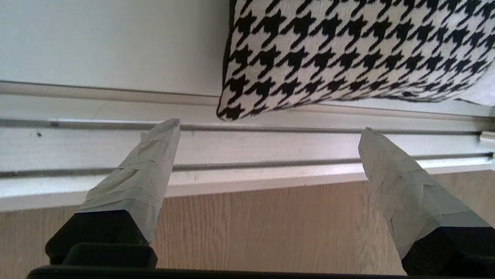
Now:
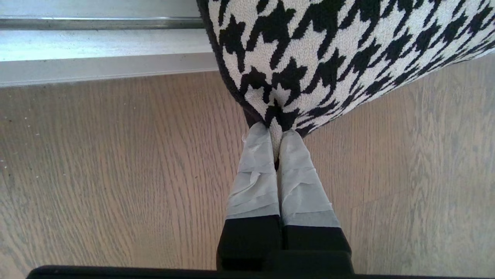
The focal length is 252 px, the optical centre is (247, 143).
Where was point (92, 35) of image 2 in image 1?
[90, 178]
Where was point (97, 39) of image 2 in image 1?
[93, 181]
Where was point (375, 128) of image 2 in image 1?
[326, 223]
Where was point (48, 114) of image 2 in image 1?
[42, 210]
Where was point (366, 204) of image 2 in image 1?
out of view
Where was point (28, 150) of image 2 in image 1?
[17, 239]
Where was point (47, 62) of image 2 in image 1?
[51, 195]
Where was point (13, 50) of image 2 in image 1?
[27, 191]
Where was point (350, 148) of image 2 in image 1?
[302, 239]
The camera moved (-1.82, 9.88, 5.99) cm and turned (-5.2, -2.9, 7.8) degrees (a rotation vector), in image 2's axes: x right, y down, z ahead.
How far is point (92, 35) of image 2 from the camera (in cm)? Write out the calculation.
Same point in image 1: (90, 178)
Lens distortion: small
Corrected for the turn = (90, 178) rotated by (5.2, 2.9, -7.8) degrees = (113, 174)
Disparity in y = 174 - 35 = 139 px
Pixels from centre = 174 - 143 = 31 px
Depth = (focal length * move down - pixels from centre * move ahead) / disparity = (252 * 9.88 - 31 * 5.99) / 139 = (2489.76 - 185.69) / 139 = 2304.07 / 139 = 16.6 cm
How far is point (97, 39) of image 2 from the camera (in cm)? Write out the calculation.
Same point in image 1: (93, 181)
Lens distortion: small
Corrected for the turn = (93, 181) rotated by (5.2, 2.9, -7.8) degrees = (117, 176)
Disparity in y = 176 - 39 = 137 px
Pixels from centre = 176 - 143 = 33 px
Depth = (focal length * move down - pixels from centre * move ahead) / disparity = (252 * 9.88 - 33 * 5.99) / 137 = (2489.76 - 197.67) / 137 = 2292.09 / 137 = 16.7 cm
